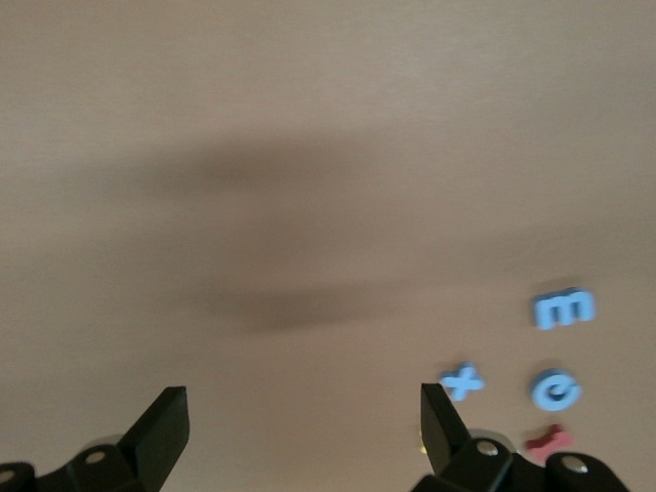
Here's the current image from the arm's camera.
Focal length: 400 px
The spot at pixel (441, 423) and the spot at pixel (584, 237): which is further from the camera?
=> spot at pixel (584, 237)
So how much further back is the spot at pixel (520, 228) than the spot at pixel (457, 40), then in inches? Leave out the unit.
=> 1.4
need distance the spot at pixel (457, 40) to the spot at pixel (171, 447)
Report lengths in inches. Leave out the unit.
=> 9.6
